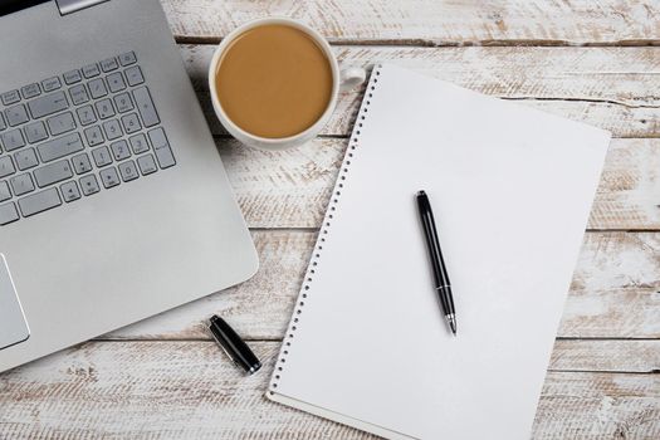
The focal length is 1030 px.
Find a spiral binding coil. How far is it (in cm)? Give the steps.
Position in the image: (323, 230)
Opposite edges: (270, 394), (379, 64)
Span in pixels = √((379 − 270)² + (394 − 64)²) = 348 px
Actual span ≈ 30.1 cm
Distance = focal length × actual span ÷ span in pixels = 1030 × 30.1 ÷ 348 = 89.1 cm
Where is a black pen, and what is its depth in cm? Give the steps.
Position in the image: (436, 260)
Opposite edges: (420, 191), (455, 335)
Span in pixels = √((455 − 420)² + (335 − 191)²) = 148 px
Actual span ≈ 12.4 cm
Distance = focal length × actual span ÷ span in pixels = 1030 × 12.4 ÷ 148 = 86.3 cm
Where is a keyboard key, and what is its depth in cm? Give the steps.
Position in the image: (60, 147)
Opposite edges: (39, 155), (82, 141)
Span in pixels = √((82 − 39)² + (155 − 141)²) = 45 px
Actual span ≈ 3.6 cm
Distance = focal length × actual span ÷ span in pixels = 1030 × 3.6 ÷ 45 = 82.4 cm
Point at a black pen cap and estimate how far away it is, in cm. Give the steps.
Position in the image: (234, 346)
Opposite edges: (211, 317), (255, 371)
Span in pixels = √((255 − 211)² + (371 − 317)²) = 70 px
Actual span ≈ 5.8 cm
Distance = focal length × actual span ÷ span in pixels = 1030 × 5.8 ÷ 70 = 85.3 cm
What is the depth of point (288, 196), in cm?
89.6
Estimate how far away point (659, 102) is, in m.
0.92
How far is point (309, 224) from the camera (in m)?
0.89
